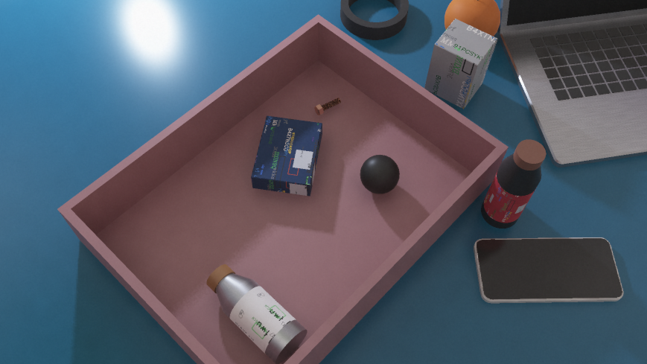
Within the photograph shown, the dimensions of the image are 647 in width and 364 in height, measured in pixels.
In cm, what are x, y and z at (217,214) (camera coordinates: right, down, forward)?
(-12.6, 3.8, 75.8)

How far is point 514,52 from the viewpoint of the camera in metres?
0.883

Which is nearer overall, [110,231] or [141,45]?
[110,231]

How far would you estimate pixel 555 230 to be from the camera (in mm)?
755

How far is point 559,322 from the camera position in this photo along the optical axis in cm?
69.7

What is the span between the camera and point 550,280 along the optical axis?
713mm

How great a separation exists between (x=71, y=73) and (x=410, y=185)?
48.4 cm

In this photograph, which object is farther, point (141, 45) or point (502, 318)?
point (141, 45)

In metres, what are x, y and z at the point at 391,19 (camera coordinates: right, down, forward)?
(0.095, -0.228, 0.896)

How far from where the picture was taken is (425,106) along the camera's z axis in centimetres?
77.3

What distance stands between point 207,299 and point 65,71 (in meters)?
0.398

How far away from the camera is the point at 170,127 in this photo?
73.4 centimetres

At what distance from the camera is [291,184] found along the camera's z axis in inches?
29.71

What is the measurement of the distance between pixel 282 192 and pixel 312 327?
0.567 ft

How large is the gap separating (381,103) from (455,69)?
0.343ft

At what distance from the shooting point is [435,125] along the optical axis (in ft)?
2.570

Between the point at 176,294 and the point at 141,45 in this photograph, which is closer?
the point at 176,294
